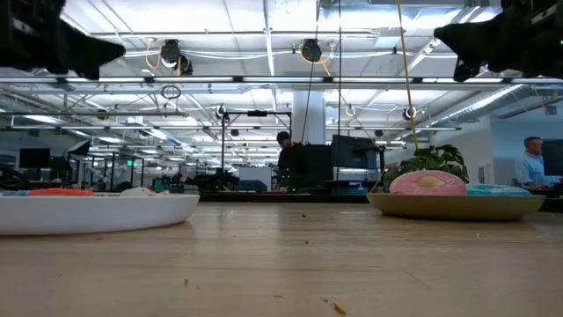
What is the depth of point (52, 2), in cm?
38.1
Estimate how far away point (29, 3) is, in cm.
34.9
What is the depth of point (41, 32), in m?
0.340
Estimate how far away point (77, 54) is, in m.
0.364
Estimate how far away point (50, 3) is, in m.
0.379
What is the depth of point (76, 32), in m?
0.361
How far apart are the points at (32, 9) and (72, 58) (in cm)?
7.5
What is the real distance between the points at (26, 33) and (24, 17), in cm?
4.5
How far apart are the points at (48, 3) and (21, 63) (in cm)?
8.7
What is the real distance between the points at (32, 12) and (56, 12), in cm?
3.9
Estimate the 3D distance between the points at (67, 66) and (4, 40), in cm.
8.2
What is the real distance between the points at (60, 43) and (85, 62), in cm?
3.7
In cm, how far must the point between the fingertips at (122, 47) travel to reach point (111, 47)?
1.4
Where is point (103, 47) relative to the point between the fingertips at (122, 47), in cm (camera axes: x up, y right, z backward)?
-0.3, -1.9, 1.2
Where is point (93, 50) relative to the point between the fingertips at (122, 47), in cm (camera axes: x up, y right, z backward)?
-0.9, -2.9, 1.5
